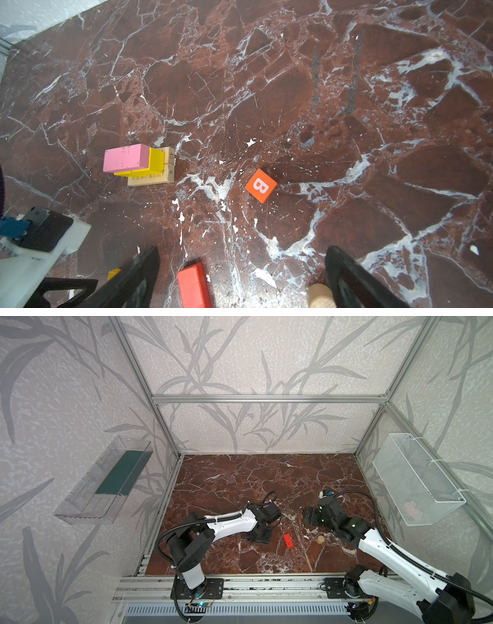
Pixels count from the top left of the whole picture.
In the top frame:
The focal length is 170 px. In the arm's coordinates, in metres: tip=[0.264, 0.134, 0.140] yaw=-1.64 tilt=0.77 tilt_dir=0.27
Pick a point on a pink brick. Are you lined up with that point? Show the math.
Pink brick: pixel (125, 157)
Going straight down, the gripper lands at: (270, 225)
Offset right in the picture ~ -0.176 m
Offset up in the picture ~ 0.080 m
Picture right, in the arm's axes = (cos(yaw), sin(yaw)) = (cos(-1.64), sin(-1.64)) = (-0.069, -0.998)
Picture up, in the arm's axes = (-sin(yaw), cos(yaw)) = (0.998, -0.069)
Move = offset right * picture right + offset up * picture up = -0.176 * (-0.069, -0.998) + 0.080 * (0.998, -0.069) = (0.092, 0.170) m
Goal = tip + move = (0.264, 0.134) + (0.092, 0.170) = (0.356, 0.304) m
Length of the move = sqrt(0.092**2 + 0.170**2) = 0.193 m
Lined up (within 0.02 m)? 0.193 >= 0.02, so no
